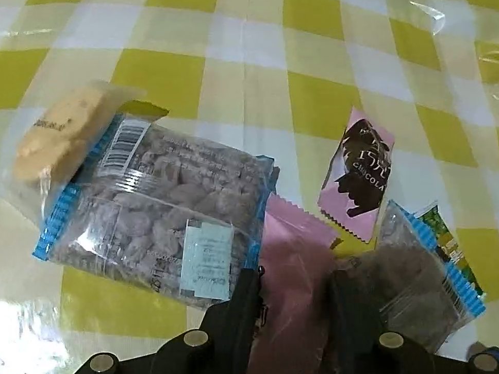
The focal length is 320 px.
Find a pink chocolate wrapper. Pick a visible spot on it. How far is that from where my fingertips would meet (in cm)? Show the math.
Where the fingertips would meet: pixel (289, 279), depth ≈ 13.1 cm
Pink chocolate wrapper: pixel (352, 193), depth ≈ 16.2 cm
Forward = object depth − fingertip depth = 16.2 − 13.1 = 3.1 cm
Right of the fingertips ≈ 3.2 cm
Down from the fingertips ≈ -3.6 cm
Straight-line distance = √(forward² + right² + down²) = √(3.1² + 3.2² + (-3.6)²) = 5.7 cm
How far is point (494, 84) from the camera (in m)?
0.284
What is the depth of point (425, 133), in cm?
23.2
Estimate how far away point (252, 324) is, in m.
0.092
